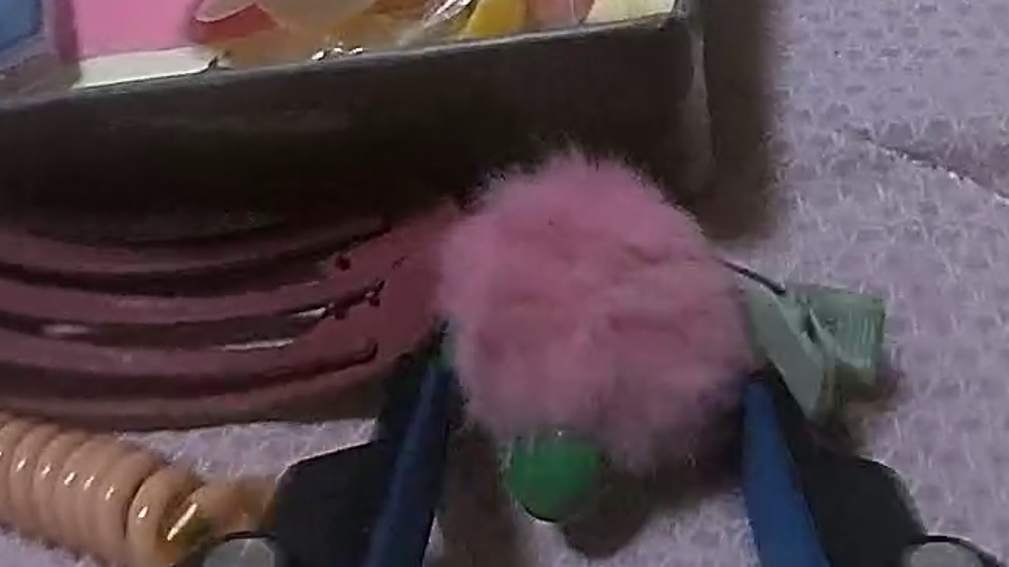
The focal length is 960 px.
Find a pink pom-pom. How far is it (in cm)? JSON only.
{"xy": [594, 314], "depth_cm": 10.6}
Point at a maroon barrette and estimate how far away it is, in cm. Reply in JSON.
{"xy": [266, 320], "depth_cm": 12.9}
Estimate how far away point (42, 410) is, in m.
0.131
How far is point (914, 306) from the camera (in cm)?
12.3
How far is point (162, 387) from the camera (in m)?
0.129
